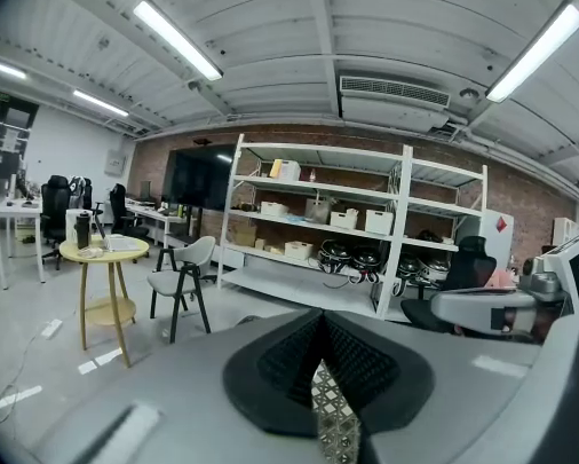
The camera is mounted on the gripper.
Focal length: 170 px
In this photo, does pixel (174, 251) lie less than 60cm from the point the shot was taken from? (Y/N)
N

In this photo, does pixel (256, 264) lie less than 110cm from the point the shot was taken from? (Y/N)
N

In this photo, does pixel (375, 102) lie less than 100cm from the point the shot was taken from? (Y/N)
N

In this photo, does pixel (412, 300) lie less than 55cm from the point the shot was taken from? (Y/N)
N

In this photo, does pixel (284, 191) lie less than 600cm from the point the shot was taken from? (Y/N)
Y

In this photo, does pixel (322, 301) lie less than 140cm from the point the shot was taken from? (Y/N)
N

